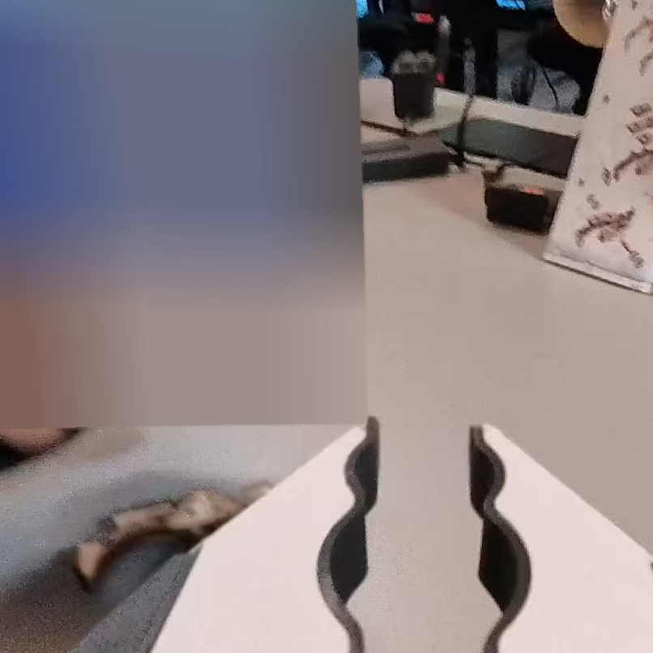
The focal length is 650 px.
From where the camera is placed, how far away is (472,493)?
0.417 feet

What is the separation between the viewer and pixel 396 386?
362 mm

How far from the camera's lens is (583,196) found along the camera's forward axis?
0.46m

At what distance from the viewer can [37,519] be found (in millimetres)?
306

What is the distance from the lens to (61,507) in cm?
31.2

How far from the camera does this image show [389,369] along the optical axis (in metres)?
0.38

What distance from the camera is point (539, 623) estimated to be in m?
0.07
